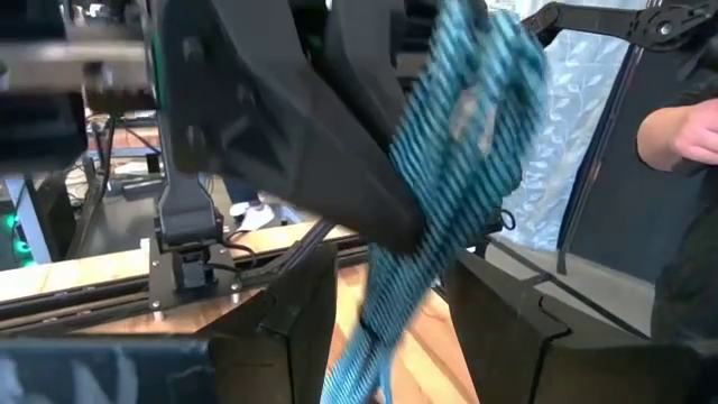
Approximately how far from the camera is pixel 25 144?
0.355 ft

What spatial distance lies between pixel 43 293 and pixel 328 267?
0.66m

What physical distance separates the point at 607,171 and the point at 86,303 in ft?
9.64

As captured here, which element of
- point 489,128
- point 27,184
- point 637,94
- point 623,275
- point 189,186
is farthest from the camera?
point 623,275

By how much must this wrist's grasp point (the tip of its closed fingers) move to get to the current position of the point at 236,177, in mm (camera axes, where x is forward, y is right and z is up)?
(4, -49, 28)

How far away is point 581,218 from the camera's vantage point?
9.058 ft

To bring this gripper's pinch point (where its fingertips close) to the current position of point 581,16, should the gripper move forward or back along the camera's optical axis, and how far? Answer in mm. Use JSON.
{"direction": "forward", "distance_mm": 468}

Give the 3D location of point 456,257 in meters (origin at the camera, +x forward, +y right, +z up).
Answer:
(0.091, 0.024, -0.013)

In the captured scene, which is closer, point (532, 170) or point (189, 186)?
point (189, 186)

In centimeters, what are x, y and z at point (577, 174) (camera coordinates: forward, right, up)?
(269.3, 160.9, 22.9)

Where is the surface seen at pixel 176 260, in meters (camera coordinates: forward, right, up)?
(0.545, -0.279, -0.084)

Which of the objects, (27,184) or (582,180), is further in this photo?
(582,180)

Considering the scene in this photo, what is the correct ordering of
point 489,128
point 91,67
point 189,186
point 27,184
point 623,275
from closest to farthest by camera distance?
point 489,128 → point 91,67 → point 189,186 → point 27,184 → point 623,275

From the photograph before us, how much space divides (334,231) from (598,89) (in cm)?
253.9

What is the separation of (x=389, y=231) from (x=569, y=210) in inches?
123.72

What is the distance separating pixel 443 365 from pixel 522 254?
271.5 centimetres

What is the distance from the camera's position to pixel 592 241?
2.73 meters

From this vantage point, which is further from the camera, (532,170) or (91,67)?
(532,170)

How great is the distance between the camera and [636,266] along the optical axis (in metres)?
2.41

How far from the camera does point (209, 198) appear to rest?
52.1cm

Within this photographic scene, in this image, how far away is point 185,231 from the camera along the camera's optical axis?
507 mm

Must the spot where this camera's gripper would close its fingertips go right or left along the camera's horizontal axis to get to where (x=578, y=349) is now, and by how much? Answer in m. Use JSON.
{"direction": "right", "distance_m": 0.021}

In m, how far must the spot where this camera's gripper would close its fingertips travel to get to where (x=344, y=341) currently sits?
0.45

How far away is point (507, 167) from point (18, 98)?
13.1 centimetres

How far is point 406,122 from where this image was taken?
0.270ft

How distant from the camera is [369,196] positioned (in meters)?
0.09

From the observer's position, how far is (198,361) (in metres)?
0.03
